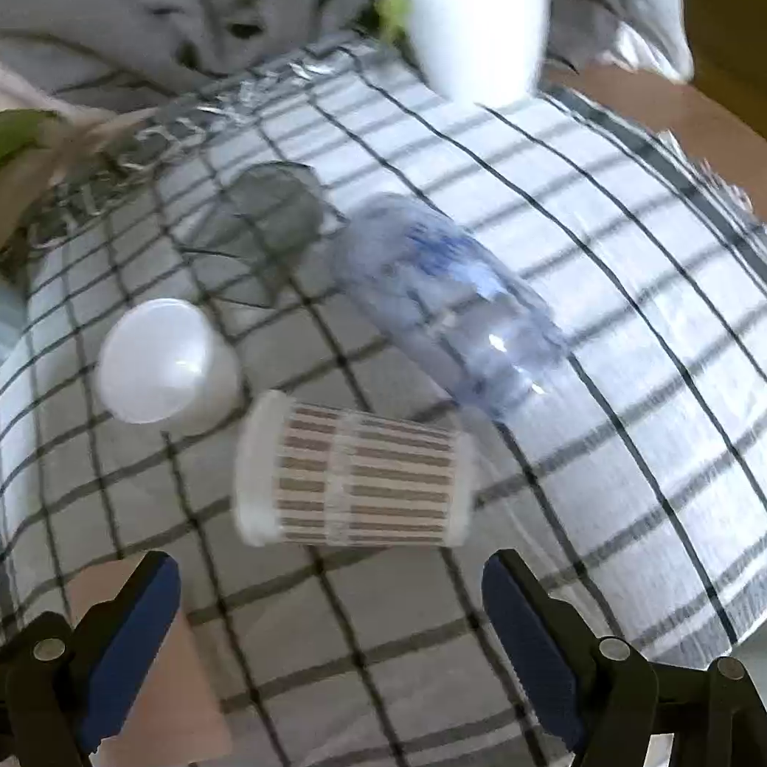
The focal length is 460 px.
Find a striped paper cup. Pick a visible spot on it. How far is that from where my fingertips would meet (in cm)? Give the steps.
Where the fingertips would meet: pixel (334, 558), depth ≈ 12.9 cm
Striped paper cup: pixel (317, 474), depth ≈ 17.3 cm
Ahead = object depth - fingertip depth = 17.3 - 12.9 = 4.4 cm
Right of the fingertips ≈ -0.6 cm
Down from the fingertips ≈ -2.1 cm
Total distance = sqrt(ahead^2 + right^2 + down^2) = sqrt(4.4^2 + (-0.6)^2 + (-2.1)^2) = 4.9 cm
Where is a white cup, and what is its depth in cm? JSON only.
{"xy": [166, 375], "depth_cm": 21.4}
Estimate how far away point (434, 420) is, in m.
0.230
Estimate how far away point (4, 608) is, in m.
0.269
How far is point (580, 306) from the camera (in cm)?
22.7
